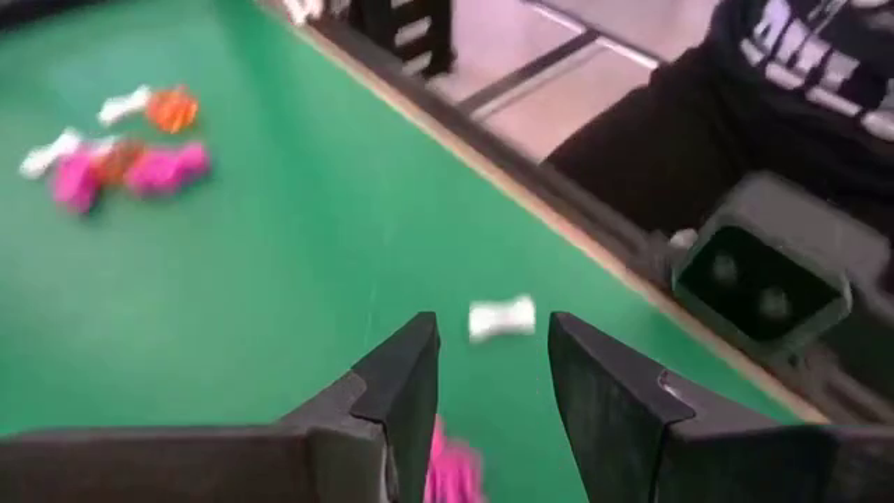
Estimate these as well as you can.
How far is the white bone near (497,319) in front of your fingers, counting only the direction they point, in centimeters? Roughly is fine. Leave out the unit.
6
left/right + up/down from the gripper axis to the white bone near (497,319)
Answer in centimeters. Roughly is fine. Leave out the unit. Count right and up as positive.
[1, -3]
